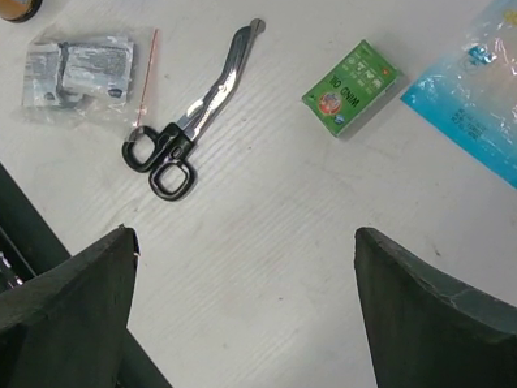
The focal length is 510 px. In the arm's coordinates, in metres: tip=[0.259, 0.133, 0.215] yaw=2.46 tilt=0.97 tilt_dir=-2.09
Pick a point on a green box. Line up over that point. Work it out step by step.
Green box: pixel (365, 74)
Spot straight below the gripper: (319, 223)
Offset right in the picture ≈ 0.033 m
Offset up in the picture ≈ 0.095 m
Picture right, in the arm's axes = (cos(yaw), sin(yaw)) = (cos(2.46), sin(2.46)) = (-0.777, 0.630)
Picture up, in the arm's axes = (-sin(yaw), cos(yaw)) = (-0.630, -0.777)
Move = offset right × picture right + offset up × picture up = 0.033 × (-0.777, 0.630) + 0.095 × (-0.630, -0.777) = (-0.085, -0.053) m
Goal = tip + move = (0.259, 0.133) + (-0.085, -0.053) = (0.174, 0.080) m
Distance to move = √((-0.085)² + (-0.053)²) = 0.100 m
Lined up already (within 0.02 m)? 0.100 ≥ 0.02, so no
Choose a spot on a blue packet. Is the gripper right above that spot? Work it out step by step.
Blue packet: pixel (507, 94)
Spot straight below the gripper: (319, 223)
Offset right in the picture ≈ 0.118 m
Offset up in the picture ≈ 0.079 m
Picture right, in the arm's axes = (cos(yaw), sin(yaw)) = (cos(2.46), sin(2.46)) = (-0.777, 0.630)
Picture up, in the arm's axes = (-sin(yaw), cos(yaw)) = (-0.630, -0.777)
Move = offset right × picture right + offset up × picture up = 0.118 × (-0.777, 0.630) + 0.079 × (-0.630, -0.777) = (-0.141, 0.013) m
Goal = tip + move = (0.259, 0.133) + (-0.141, 0.013) = (0.118, 0.146) m
Distance to move = √((-0.141)² + 0.013²) = 0.142 m
Lined up (within 0.02 m)? 0.142 ≥ 0.02, so no
